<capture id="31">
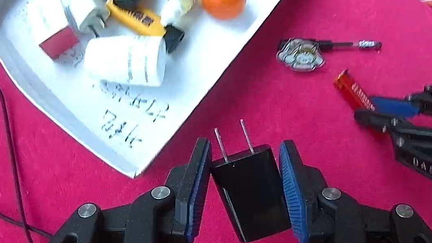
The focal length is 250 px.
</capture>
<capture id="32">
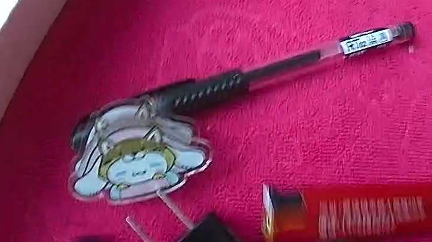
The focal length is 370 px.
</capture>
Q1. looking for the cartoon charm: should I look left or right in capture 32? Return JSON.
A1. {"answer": "left"}

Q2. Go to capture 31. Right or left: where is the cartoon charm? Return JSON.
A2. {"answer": "right"}

